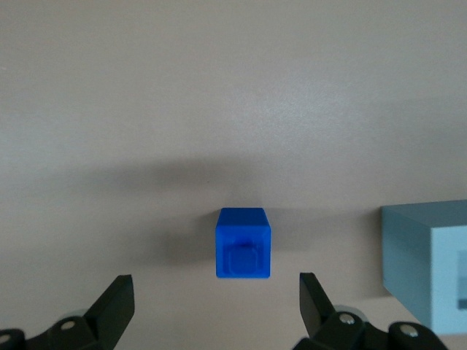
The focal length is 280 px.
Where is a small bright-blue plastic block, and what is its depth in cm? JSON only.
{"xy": [242, 229], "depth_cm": 23.4}
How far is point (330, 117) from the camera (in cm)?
29.2
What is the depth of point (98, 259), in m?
0.31
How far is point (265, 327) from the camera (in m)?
0.32
